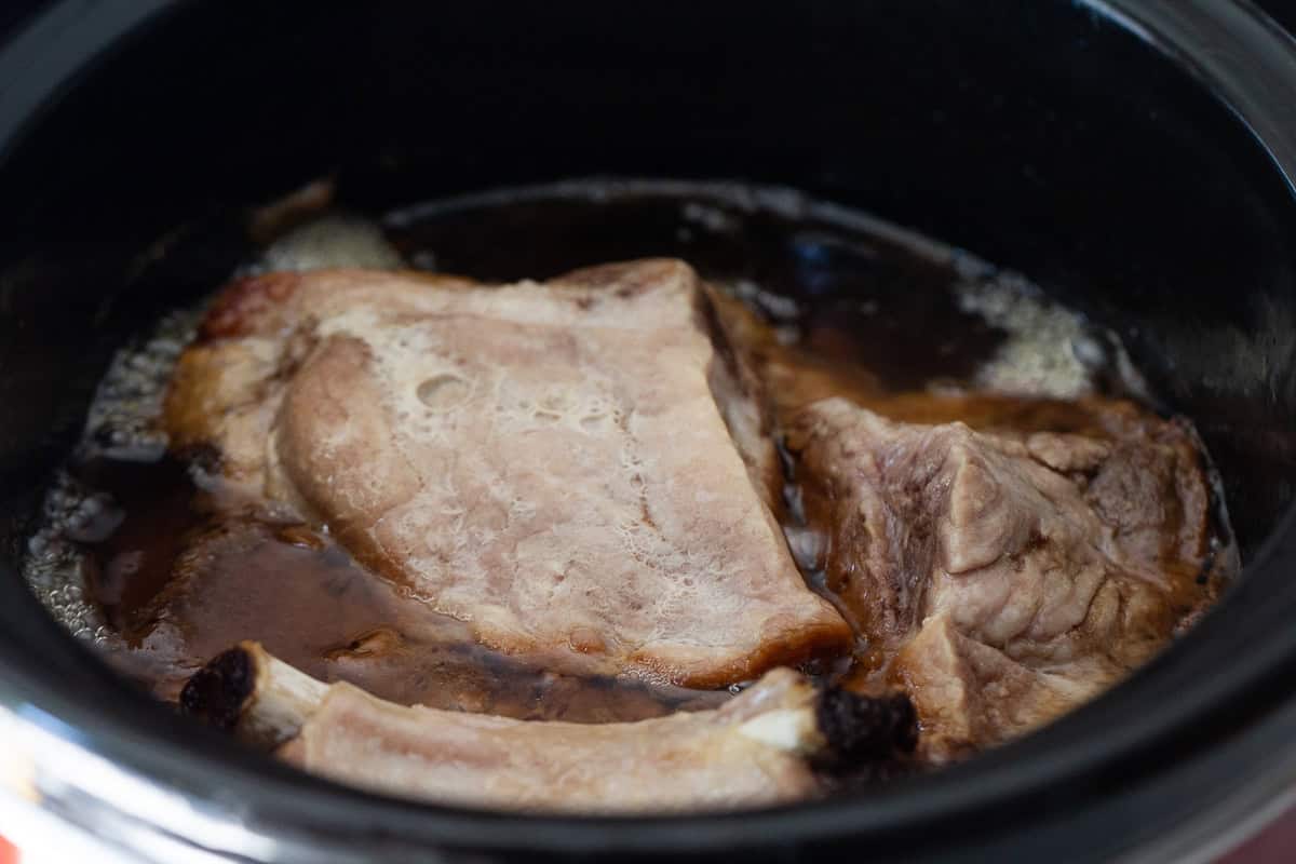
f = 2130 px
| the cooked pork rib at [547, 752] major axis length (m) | 0.125 |
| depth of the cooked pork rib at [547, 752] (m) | 0.373 |
